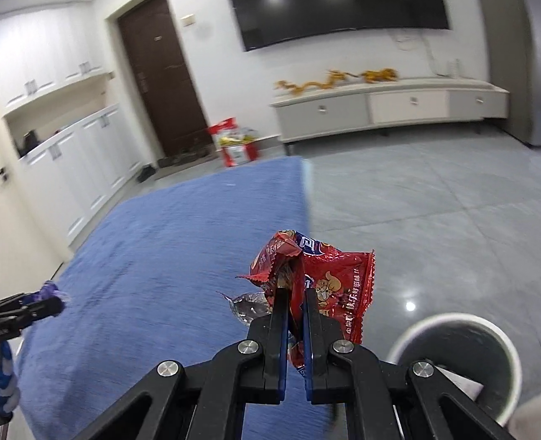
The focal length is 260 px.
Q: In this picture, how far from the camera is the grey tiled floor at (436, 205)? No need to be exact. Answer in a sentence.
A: In camera coordinates, the grey tiled floor at (436, 205) has a depth of 37 in.
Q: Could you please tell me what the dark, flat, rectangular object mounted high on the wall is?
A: A television screen
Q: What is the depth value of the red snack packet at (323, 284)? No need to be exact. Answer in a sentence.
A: The range from the camera to the red snack packet at (323, 284) is 5 in.
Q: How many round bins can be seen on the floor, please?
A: There is one round bin.
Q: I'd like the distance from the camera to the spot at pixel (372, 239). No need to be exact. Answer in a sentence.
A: The range from the camera to the spot at pixel (372, 239) is 36 in.
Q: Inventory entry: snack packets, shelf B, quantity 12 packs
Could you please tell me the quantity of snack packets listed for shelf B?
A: 12 packs
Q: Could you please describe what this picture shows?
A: A black gripper holds a crumpled red packet over a room with a blue-covered table, a grey tiled floor, white cabinets and a round bin.
